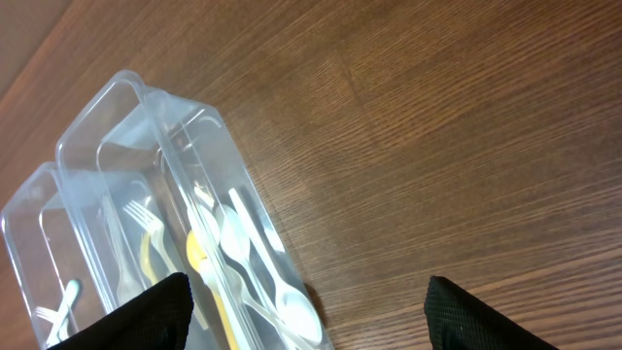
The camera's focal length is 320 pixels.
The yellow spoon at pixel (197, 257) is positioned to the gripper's left.
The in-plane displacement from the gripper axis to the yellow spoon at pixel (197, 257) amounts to 120 mm to the left and 151 mm down.
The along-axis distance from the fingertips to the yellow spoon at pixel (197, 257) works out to 199 mm.
